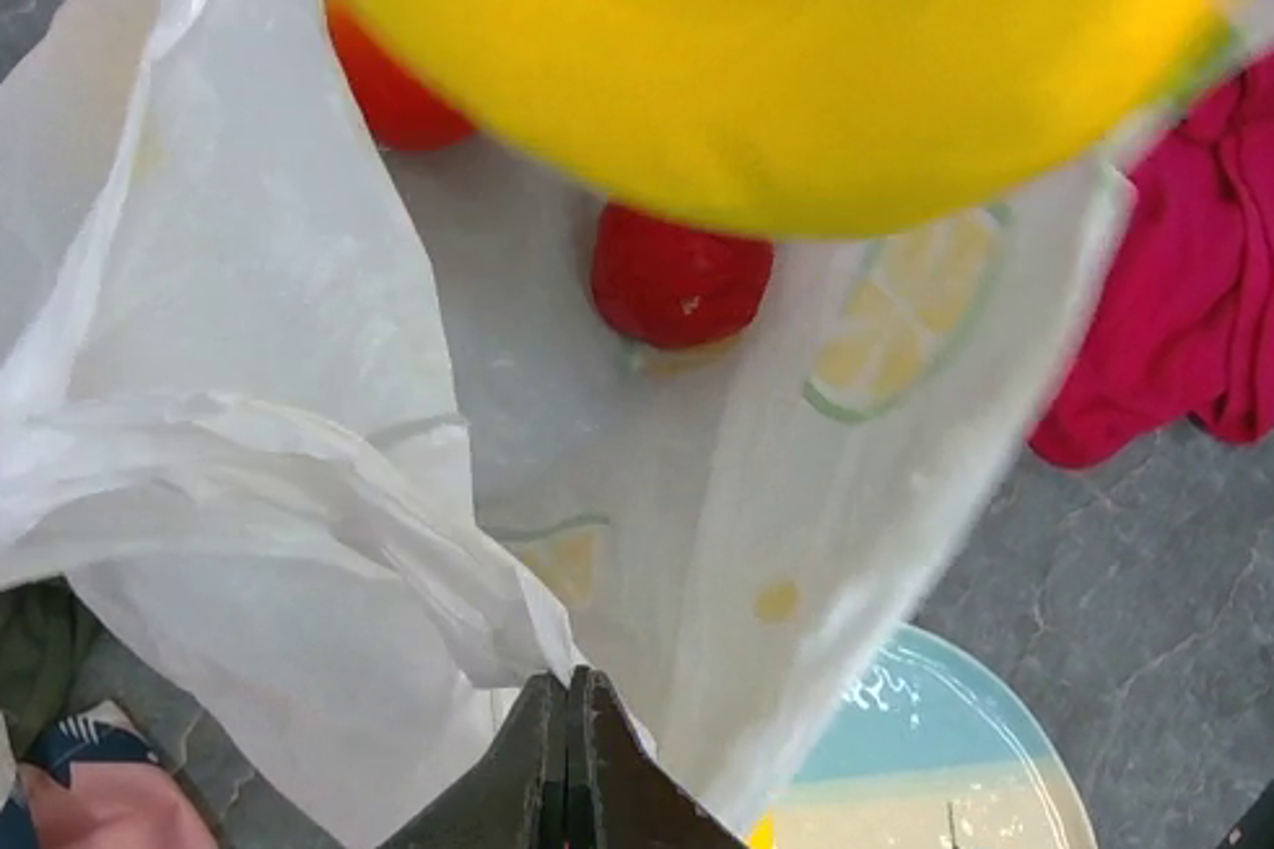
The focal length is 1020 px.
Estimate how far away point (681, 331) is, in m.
0.38
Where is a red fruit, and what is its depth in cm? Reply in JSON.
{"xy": [678, 286], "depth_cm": 36.0}
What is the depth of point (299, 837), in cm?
33.2
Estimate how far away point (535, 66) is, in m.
0.16
